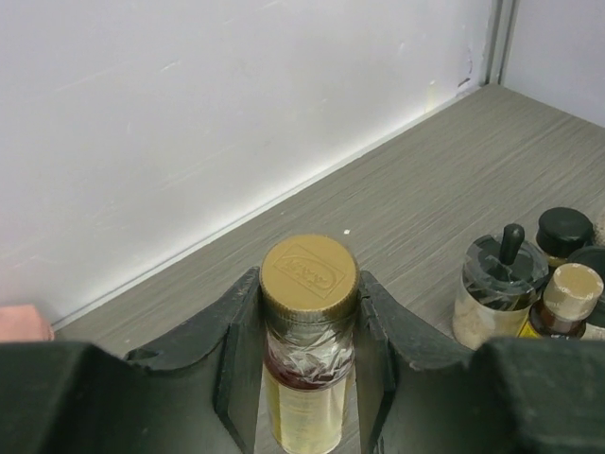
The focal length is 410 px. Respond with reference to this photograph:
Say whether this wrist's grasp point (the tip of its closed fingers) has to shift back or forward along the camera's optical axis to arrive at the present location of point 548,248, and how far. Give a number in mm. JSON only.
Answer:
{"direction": "forward", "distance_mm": 194}

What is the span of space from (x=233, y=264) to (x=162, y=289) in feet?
0.298

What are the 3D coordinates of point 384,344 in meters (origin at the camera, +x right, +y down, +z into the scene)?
(0.016, 0.023, 0.080)

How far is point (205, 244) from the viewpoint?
1.792 feet

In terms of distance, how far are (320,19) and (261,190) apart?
231mm

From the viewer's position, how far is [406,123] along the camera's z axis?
648 mm

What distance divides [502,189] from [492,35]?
0.987ft

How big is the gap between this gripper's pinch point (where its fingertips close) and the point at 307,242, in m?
0.027

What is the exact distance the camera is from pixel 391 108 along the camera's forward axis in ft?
2.068

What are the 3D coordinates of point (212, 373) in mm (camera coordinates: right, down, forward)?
(-16, 26, 72)

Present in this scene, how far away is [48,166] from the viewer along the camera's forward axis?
41.4cm

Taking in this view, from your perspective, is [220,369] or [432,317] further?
[432,317]

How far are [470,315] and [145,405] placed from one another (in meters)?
0.344

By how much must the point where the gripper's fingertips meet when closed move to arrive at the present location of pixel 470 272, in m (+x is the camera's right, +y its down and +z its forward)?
(0.131, 0.018, 0.171)

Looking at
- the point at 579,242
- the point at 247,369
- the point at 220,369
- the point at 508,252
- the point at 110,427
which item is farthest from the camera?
the point at 579,242

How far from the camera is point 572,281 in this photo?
25.1 centimetres

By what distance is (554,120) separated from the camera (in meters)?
0.590

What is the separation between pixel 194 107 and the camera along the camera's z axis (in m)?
0.462

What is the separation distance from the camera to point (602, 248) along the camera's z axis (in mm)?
308

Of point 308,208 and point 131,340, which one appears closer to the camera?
point 131,340

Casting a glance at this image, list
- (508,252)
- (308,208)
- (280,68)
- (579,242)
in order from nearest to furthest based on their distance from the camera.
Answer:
(508,252), (579,242), (280,68), (308,208)

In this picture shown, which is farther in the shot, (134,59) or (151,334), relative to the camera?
(151,334)

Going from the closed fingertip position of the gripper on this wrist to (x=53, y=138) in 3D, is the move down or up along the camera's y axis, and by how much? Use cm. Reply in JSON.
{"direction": "up", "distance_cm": 10.5}

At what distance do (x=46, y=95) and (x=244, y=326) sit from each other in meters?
0.385

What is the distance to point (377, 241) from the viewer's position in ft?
1.625

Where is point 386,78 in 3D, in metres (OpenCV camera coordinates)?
(0.122, -0.215, 0.591)

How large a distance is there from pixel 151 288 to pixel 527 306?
410 millimetres
